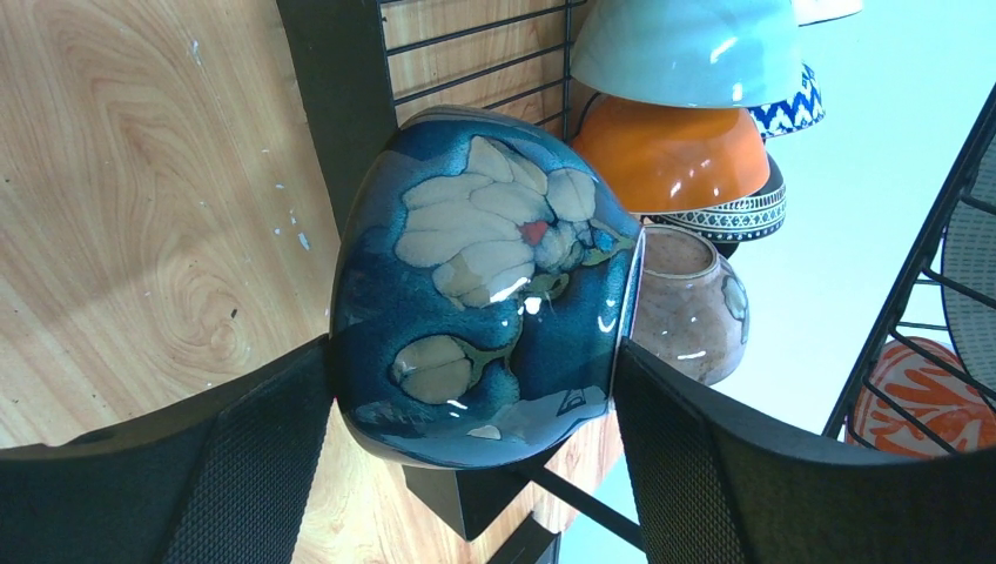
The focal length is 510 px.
My fingers vs the blue bowl seen at column 492, row 249: how far apart, left to right? Measure in centimeters. Answer: 0.6 cm right.
Find the left/right offset of the orange bowl seen at column 679, row 158 relative to the tips of the gripper. Measure in centimeters. Answer: 10.0 cm right.
What forward advance puts the fingertips level with the orange bowl seen at column 679, row 158? Measure in centimeters. Answer: 13.1 cm.
